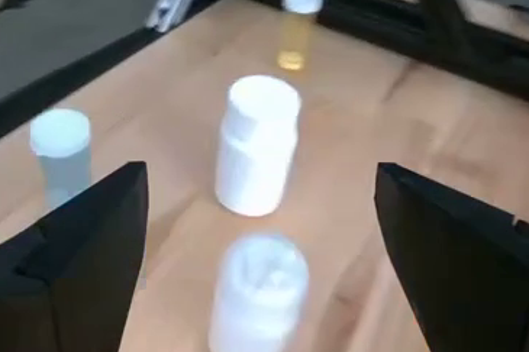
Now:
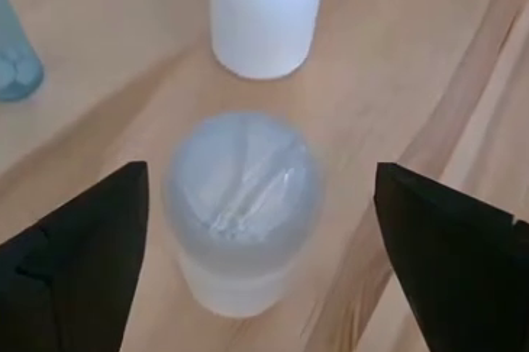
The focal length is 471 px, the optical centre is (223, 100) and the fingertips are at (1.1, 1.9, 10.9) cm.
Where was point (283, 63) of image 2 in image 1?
[264, 207]
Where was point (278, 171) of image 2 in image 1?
[284, 262]
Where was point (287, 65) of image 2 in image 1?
[268, 208]
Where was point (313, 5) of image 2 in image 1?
[286, 168]
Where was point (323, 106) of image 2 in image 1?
[293, 236]
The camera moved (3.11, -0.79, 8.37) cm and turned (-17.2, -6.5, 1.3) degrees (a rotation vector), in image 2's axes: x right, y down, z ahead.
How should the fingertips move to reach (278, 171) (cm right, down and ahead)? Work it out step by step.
In image 1: (284, 262)
Lens distortion: small
With the camera's turn undone = (284, 262) rotated by (17.2, 6.5, -1.3) degrees = (337, 114)
Parallax in x = 337 - 278 = 59 px
Pixels from centre = 337 - 223 = 114 px
Depth = (focal length × move right - pixels from centre × move ahead) / parallax = (471 × 3.11 - 114 × 8.37) / 59 = (1464.81 - 954.18) / 59 = 510.63 / 59 = 8.7 cm
Right of the camera = (x - centre x) × depth / focal length = (278 - 223) × 8.7 / 471 = 1.0 cm
Down from the camera = (y - centre y) × depth / focal length = (171 - 100) × 8.7 / 471 = 1.3 cm
Offset = (right, down, depth) - fingertips = (1.0, 1.3, 8.7) - (1.1, 1.9, 10.9) = (-0.1, -0.6, -2.2) cm
Would the fingertips close on that exact spot? maybe
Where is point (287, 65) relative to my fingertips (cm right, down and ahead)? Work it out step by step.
In image 1: (268, 208)
Lens distortion: small
With the camera's turn undone = (268, 208) rotated by (17.2, 6.5, -1.3) degrees = (322, 64)
Parallax in x = 322 - 287 = 35 px
Pixels from centre = 322 - 223 = 99 px
Depth = (focal length × move right - pixels from centre × move ahead) / parallax = (471 × 3.11 - 99 × 8.37) / 35 = (1464.81 - 828.63) / 35 = 636.18 / 35 = 18.2 cm
Right of the camera = (x - centre x) × depth / focal length = (287 - 223) × 18.2 / 471 = 2.5 cm
Down from the camera = (y - centre y) × depth / focal length = (65 - 100) × 18.2 / 471 = -1.4 cm
Offset = (right, down, depth) - fingertips = (2.5, -1.4, 18.2) - (1.1, 1.9, 10.9) = (1.4, -3.3, 7.3) cm
Would the fingertips close on that exact spot? no
